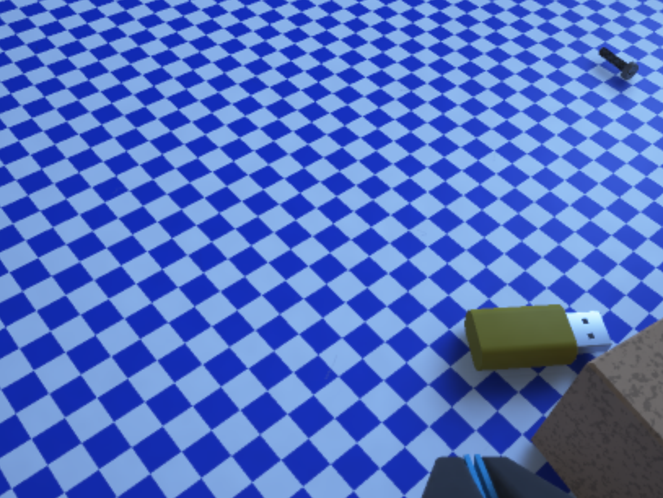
The camera sees the bolt near <619, 64> at a depth of 275 millimetres.
The camera sees the plug near <531, 336> at a depth of 176 millimetres.
The camera sees the surface at <416, 482> at a depth of 157 millimetres.
The camera sees the surface at <28, 46> at a depth of 272 millimetres.
The camera sees the surface at <577, 428> at a depth of 144 millimetres.
The camera sees the surface at <427, 443> at a depth of 164 millimetres.
Going straight from the bolt near <619, 64> to the plug near <531, 336> covers 161 millimetres.
